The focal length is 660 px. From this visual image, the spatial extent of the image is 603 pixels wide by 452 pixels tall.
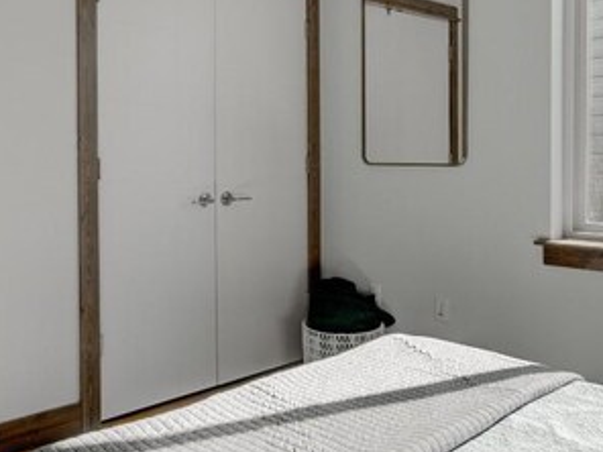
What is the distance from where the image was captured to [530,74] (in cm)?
268

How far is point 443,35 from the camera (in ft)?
9.70

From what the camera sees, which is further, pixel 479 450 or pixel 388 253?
pixel 388 253

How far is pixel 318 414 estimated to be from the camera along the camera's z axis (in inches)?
56.5

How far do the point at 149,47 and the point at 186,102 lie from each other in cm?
30

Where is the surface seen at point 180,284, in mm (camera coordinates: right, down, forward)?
(-558, 256, 3038)

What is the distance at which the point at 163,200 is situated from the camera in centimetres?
293

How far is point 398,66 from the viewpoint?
3.19 meters

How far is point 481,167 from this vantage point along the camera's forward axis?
9.50 feet

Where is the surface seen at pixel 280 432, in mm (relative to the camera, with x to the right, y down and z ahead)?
(-44, 403, 1347)

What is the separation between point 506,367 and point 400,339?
1.08ft

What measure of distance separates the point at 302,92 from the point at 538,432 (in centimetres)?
244

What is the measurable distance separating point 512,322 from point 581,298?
33cm

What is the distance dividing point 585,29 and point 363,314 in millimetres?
1591

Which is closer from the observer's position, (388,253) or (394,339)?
(394,339)

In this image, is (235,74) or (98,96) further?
(235,74)

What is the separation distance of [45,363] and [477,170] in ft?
6.45

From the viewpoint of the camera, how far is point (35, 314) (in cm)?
255

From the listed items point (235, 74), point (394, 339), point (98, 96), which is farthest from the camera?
point (235, 74)

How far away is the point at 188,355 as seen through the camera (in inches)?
122

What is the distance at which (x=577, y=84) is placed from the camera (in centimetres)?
267

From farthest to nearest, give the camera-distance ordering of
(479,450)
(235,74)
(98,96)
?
(235,74) > (98,96) > (479,450)

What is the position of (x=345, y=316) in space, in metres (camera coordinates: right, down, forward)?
(0.20, 0.42, 3.17)
